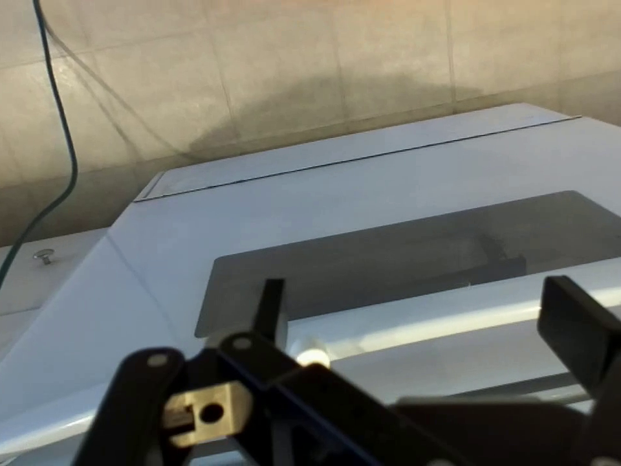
What depth does the camera see point (151, 23) at?
(A) 0.937m (B) 1.860m
Answer: (A) 0.937m
Which of these is closer to the viewer: point (212, 244) or point (23, 400)?
(A) point (212, 244) (B) point (23, 400)
Answer: (B) point (23, 400)
Point (395, 222) closer than 1m to the lens?
(A) No (B) Yes
Answer: (B) Yes
Find how much deeper point (31, 179) is than point (214, 195) in this image.
(A) 0.311m (B) 0.608m
Answer: (A) 0.311m
Straight-line distance, point (212, 244) to point (23, 400)?
(A) 0.949m (B) 0.489m (C) 0.251m
Answer: (C) 0.251m
